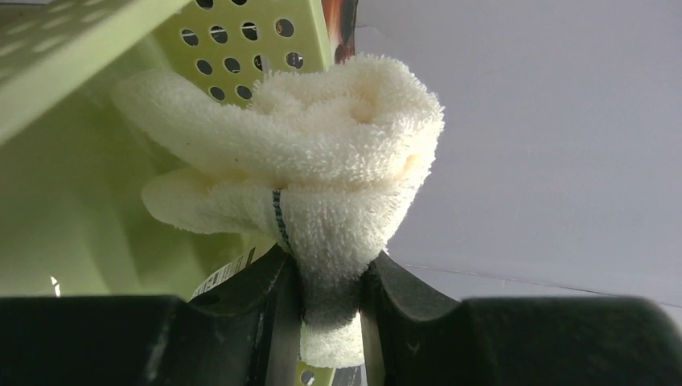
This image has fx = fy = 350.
From the viewpoint of this photo, the spot at column 572, row 162 is 41.5 cm away.
Seen from the camera, of the spot at column 248, row 282 and the spot at column 62, row 119 the further one is the spot at column 62, row 119.
The depth of the spot at column 453, row 158 is 46.1 cm.
The distance from the camera to the spot at column 388, row 91 is 9.6 cm.
